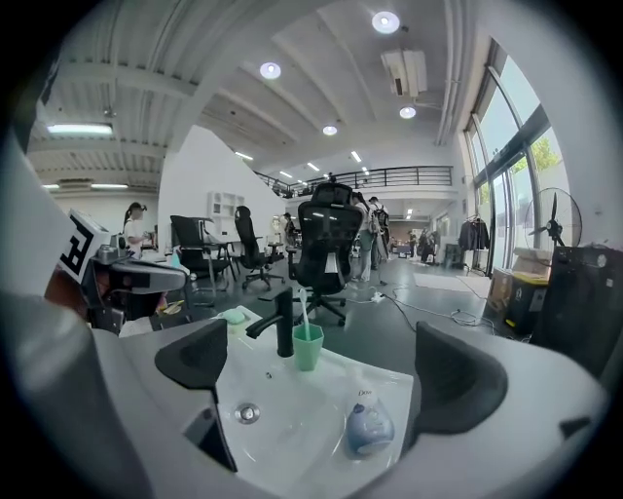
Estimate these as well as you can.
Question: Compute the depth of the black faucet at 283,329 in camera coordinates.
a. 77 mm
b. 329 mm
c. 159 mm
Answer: b

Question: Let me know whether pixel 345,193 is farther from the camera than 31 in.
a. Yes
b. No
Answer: a

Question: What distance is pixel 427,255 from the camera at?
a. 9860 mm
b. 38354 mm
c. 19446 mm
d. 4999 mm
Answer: d

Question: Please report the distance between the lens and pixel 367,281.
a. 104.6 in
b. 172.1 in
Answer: a

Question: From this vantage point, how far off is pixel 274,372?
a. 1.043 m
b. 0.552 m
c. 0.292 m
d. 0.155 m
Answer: c

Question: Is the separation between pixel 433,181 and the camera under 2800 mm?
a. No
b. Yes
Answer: a

